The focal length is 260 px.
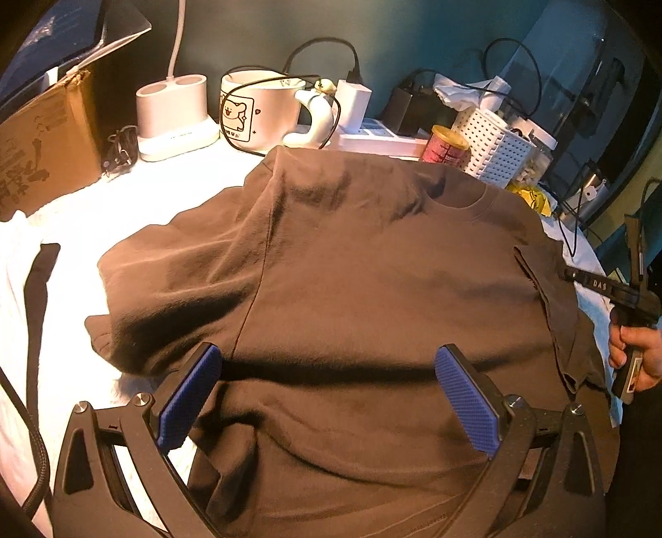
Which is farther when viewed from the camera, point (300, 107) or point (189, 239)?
point (300, 107)

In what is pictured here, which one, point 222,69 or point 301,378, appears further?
point 222,69

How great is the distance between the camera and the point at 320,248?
6.83 inches

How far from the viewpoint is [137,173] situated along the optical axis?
19.3 cm

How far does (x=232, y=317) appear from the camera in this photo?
124mm

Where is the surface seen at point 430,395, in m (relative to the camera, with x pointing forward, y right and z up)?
(0.135, 0.063, -0.075)

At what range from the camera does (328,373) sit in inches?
5.03

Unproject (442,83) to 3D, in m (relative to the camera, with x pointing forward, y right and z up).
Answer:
(0.246, 0.153, 0.256)

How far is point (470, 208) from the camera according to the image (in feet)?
0.868

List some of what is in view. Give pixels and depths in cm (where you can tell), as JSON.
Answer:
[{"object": "red can", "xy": [446, 145], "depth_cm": 27.5}, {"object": "cardboard box", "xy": [37, 140]}, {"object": "white textured cloth", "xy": [136, 194], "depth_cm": 17.8}, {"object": "white mug", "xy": [260, 112], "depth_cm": 21.4}, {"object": "brown t-shirt", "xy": [372, 281], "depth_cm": 17.1}]

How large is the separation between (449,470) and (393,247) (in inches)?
6.67

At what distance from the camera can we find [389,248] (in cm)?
19.5

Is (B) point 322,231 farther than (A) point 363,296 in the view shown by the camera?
Yes

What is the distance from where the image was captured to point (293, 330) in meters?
0.133

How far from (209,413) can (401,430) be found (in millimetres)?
103

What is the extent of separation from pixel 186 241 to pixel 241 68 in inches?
9.54

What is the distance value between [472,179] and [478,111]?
0.105m

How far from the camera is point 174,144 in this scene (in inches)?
8.57
